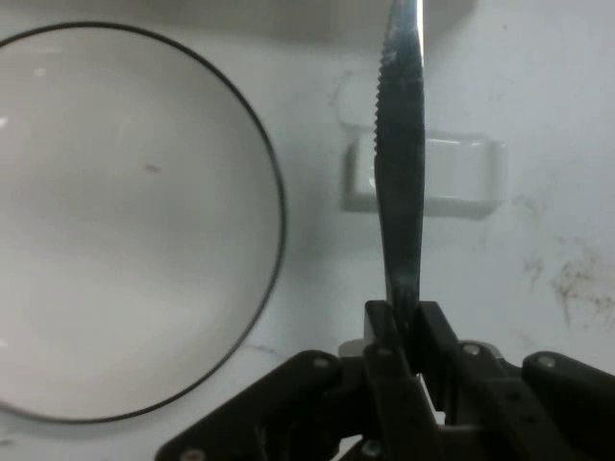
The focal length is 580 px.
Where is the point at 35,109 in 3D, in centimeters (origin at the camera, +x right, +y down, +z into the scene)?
(-13.1, -5.8, 28.2)

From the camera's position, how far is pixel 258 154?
0.278 m

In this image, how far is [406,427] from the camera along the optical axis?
10.0 centimetres

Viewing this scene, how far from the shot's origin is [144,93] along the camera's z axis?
0.936ft

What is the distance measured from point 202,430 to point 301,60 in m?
0.222

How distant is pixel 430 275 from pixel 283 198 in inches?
3.20

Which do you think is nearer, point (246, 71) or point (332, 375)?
point (332, 375)

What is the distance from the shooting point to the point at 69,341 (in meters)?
0.272

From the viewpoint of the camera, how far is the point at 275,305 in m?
0.278

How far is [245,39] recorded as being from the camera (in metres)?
0.293

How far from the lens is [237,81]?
0.290 m

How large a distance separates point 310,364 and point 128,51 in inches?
8.19

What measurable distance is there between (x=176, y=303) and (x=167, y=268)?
0.017 m

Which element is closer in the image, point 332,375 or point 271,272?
point 332,375

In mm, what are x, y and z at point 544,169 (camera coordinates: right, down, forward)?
(116, -30, 288)

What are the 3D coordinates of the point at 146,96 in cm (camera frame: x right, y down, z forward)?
(-7.9, -6.5, 28.5)

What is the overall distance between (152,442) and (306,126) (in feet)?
0.546

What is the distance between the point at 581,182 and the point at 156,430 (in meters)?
0.235

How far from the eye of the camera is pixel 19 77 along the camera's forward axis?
10.96 inches

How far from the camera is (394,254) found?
0.173m
